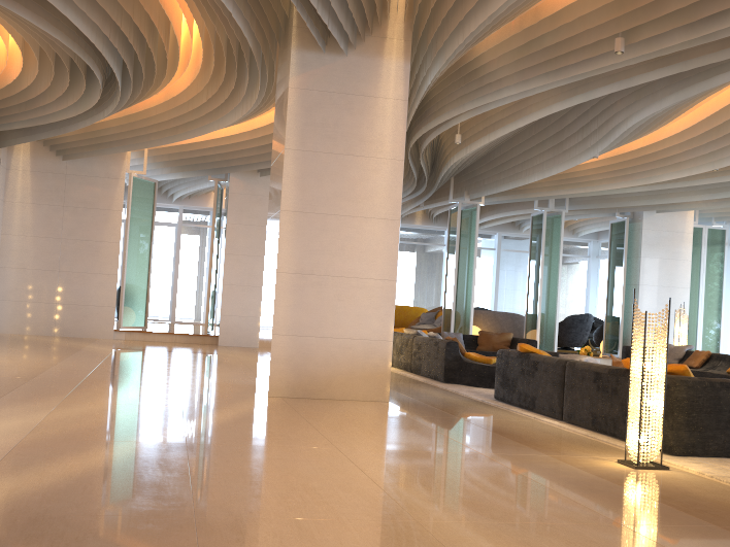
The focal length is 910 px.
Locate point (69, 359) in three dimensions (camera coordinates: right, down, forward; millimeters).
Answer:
(-4024, 1166, 12406)

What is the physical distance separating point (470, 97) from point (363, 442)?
19.8 feet

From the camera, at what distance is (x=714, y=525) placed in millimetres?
4432

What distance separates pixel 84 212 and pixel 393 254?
1070 centimetres

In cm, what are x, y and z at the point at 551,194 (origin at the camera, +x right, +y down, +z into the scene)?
(381, -162, 1877)

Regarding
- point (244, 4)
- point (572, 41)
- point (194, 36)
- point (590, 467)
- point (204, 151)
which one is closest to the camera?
point (590, 467)

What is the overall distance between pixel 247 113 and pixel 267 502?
9.36 m

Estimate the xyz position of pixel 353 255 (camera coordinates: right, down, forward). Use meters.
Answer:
(-0.12, -0.18, 9.34)

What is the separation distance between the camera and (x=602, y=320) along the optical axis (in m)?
27.4

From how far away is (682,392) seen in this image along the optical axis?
6.65 m

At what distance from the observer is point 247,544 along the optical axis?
3.53 m

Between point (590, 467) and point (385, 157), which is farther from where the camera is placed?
point (385, 157)

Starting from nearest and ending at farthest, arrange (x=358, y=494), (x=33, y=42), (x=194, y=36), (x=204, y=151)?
(x=358, y=494) < (x=33, y=42) < (x=194, y=36) < (x=204, y=151)

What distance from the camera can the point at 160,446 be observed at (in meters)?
5.68

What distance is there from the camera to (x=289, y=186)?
922cm

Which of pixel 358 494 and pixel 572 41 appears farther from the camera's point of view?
pixel 572 41

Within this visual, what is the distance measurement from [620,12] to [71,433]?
5.94m

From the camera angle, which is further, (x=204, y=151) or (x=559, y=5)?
(x=204, y=151)

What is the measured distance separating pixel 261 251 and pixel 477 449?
41.8ft

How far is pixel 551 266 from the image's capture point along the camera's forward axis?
2081 cm

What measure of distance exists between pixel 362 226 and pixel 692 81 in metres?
3.95

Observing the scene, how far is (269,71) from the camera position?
12249mm

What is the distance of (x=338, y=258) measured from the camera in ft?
30.5
